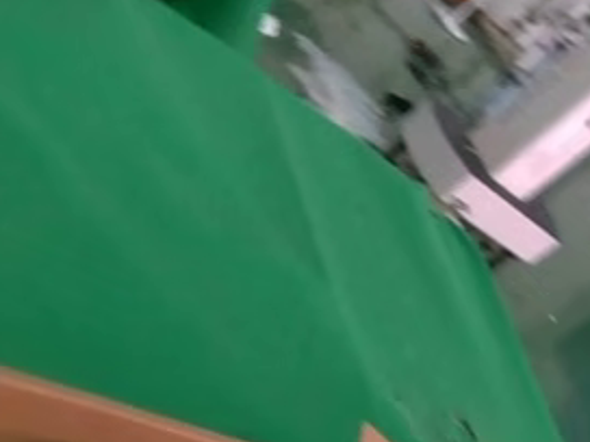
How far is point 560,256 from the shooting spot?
4.290 meters

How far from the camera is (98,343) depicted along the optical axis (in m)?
0.397

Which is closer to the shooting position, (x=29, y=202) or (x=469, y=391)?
(x=29, y=202)

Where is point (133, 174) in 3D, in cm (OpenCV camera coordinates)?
(-9.7, -2.7, 51.7)

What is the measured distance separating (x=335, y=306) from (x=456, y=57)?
4.702 metres

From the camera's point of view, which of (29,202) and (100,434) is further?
(29,202)

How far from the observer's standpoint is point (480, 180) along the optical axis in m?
2.951

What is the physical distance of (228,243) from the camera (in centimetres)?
54.7

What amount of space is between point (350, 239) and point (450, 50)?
464.4 centimetres

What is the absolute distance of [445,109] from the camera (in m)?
3.267

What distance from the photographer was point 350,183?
76.9cm

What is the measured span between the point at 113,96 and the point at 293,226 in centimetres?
15.9

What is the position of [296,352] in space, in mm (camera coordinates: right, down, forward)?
(1, 82, 522)

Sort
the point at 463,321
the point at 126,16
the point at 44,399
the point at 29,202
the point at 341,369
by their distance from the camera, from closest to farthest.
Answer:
the point at 44,399
the point at 29,202
the point at 341,369
the point at 126,16
the point at 463,321

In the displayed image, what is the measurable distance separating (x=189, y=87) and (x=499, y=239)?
2650 mm

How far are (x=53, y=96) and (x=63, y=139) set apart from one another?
3.7 centimetres

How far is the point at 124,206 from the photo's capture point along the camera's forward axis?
0.489m

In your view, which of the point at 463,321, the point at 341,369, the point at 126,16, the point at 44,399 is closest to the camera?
the point at 44,399

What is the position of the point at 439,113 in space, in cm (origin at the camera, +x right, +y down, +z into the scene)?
(51.7, -37.7, 314.7)

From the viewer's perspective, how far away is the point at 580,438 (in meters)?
2.933

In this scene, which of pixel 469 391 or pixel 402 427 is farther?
pixel 469 391

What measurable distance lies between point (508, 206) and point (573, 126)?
0.340 metres

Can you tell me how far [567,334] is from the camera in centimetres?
358.4
